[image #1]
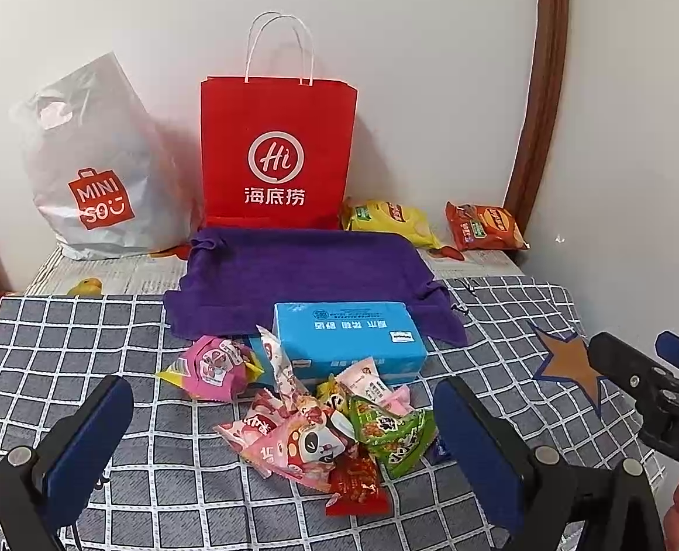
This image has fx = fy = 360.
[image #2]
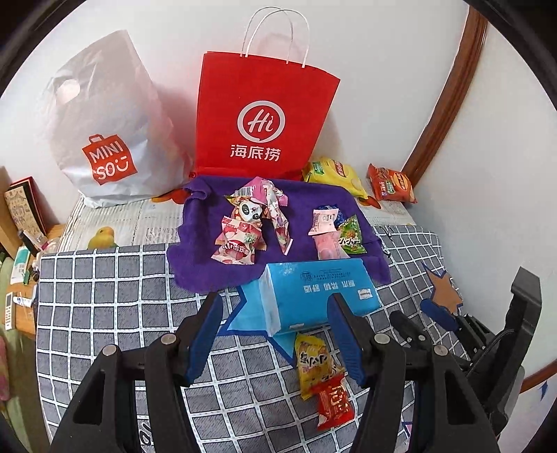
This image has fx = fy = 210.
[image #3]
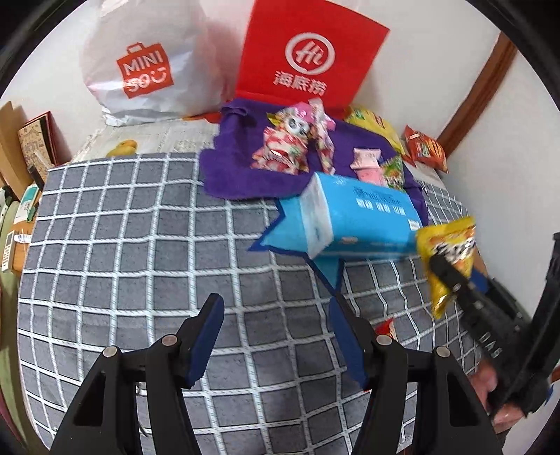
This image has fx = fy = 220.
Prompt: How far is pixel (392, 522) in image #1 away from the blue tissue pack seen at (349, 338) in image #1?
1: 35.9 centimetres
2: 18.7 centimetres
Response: 2

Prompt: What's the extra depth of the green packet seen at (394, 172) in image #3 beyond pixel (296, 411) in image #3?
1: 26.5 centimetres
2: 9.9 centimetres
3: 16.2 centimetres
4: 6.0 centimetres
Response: 3

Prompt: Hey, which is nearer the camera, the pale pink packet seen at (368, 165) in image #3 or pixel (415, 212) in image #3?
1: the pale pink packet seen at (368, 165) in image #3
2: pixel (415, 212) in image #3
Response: 2

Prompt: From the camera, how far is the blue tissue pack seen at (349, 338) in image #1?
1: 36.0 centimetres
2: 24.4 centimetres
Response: 1

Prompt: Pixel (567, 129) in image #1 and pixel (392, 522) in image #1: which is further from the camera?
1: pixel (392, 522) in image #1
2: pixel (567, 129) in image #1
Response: 2

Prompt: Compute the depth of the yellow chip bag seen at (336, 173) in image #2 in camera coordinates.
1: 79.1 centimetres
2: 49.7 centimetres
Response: 2

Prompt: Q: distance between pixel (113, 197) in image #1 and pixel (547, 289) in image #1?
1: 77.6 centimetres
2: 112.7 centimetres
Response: 1

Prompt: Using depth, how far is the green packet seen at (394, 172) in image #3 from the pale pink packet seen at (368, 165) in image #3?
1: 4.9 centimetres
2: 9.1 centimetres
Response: 1

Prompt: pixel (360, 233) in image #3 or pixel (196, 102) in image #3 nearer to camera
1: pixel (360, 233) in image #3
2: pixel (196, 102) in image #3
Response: 1

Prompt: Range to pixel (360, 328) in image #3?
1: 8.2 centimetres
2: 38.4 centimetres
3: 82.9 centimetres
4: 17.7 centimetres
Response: 1

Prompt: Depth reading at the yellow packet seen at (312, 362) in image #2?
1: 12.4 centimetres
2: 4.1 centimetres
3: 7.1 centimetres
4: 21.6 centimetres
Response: 4

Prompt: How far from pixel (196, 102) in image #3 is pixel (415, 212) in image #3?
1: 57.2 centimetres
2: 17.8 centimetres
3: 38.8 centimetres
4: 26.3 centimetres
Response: 3

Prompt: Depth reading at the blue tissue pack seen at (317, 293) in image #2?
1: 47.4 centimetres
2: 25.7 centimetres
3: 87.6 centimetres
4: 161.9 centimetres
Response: 2

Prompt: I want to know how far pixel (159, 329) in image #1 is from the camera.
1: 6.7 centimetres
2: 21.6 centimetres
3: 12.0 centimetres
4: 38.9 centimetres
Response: 4

